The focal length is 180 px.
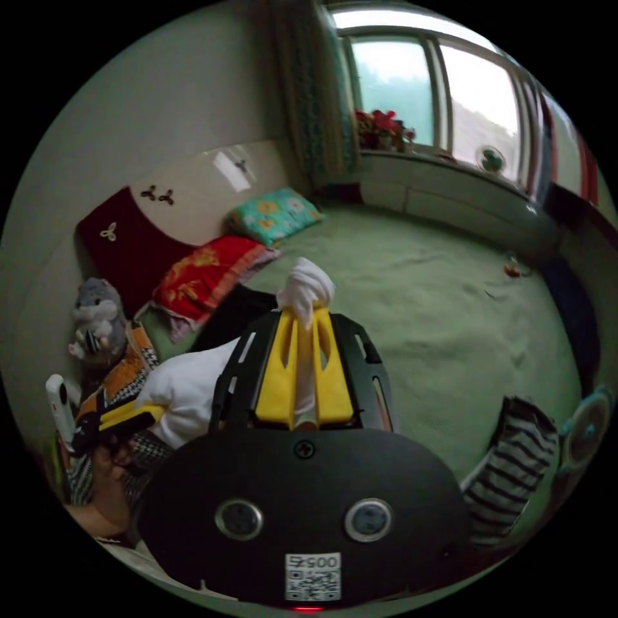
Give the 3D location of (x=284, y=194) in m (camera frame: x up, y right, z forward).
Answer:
(0.928, -0.209, 1.221)

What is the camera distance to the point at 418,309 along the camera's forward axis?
617 millimetres

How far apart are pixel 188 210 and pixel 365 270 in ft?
3.745

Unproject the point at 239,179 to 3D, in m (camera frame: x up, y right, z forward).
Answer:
(1.004, -0.539, 1.073)

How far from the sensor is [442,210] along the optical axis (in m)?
1.091

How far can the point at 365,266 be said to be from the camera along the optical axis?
83.3 cm

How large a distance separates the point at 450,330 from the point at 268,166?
5.591 ft

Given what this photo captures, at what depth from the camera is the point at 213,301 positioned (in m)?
0.793

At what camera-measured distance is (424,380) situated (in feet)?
1.467

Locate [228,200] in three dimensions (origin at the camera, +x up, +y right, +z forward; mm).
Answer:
(814, -598, 1077)

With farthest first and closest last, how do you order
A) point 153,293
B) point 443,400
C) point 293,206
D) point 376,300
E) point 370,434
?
1. point 293,206
2. point 153,293
3. point 376,300
4. point 443,400
5. point 370,434

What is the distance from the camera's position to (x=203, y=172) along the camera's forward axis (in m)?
0.858

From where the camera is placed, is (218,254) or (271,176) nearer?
(218,254)

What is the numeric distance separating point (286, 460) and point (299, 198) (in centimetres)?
154.1

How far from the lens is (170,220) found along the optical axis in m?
0.825

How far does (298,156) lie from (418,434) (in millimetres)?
2118

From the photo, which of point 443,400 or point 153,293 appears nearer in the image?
point 443,400

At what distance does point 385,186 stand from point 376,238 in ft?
2.410

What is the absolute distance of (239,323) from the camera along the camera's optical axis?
562mm

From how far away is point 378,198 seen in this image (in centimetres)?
139.0

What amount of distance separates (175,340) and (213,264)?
423 mm

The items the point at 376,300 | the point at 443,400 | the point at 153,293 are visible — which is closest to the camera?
the point at 443,400

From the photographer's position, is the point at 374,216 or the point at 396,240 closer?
the point at 396,240
